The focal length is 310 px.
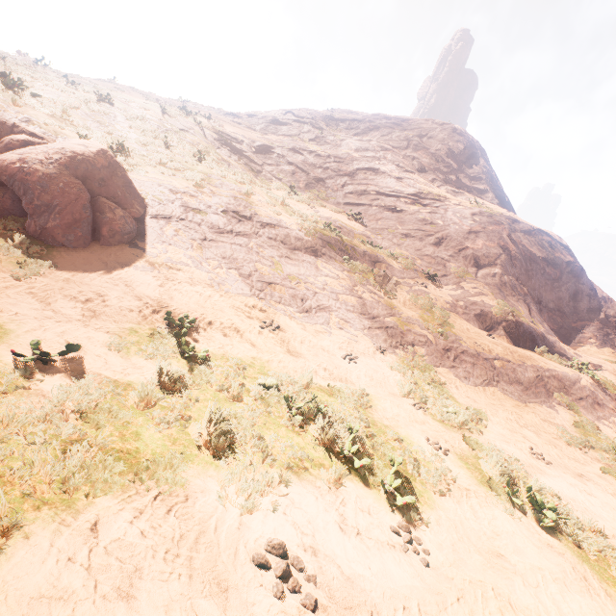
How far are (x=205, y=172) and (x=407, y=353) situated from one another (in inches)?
495

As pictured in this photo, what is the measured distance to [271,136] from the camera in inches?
1145

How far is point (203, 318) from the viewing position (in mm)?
8406

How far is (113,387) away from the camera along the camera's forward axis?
197 inches

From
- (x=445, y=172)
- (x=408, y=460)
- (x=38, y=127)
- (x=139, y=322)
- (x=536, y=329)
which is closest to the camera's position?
(x=408, y=460)

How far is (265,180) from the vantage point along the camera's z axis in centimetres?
2159

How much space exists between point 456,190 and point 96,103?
29344 millimetres

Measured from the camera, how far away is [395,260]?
1711 centimetres

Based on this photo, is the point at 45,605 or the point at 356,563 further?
the point at 356,563

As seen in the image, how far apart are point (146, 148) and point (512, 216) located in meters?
26.2

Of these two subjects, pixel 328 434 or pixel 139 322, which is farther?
pixel 139 322

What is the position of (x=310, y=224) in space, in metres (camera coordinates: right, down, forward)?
(0.11, -3.92, 14.50)

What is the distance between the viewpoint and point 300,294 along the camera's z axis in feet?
37.9

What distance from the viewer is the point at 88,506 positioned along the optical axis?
296cm

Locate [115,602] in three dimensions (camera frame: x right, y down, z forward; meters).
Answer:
(-1.44, 2.20, 2.30)

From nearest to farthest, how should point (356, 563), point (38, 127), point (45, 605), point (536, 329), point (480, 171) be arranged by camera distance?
point (45, 605) → point (356, 563) → point (38, 127) → point (536, 329) → point (480, 171)

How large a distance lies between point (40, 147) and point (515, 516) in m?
14.7

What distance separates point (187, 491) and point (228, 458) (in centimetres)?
85

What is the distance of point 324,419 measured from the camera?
6391mm

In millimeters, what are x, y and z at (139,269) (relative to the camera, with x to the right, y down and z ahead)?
(-4970, -1147, 9062)

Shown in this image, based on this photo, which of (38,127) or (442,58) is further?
(442,58)

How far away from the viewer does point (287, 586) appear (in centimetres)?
300

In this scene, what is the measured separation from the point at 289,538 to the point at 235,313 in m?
6.57
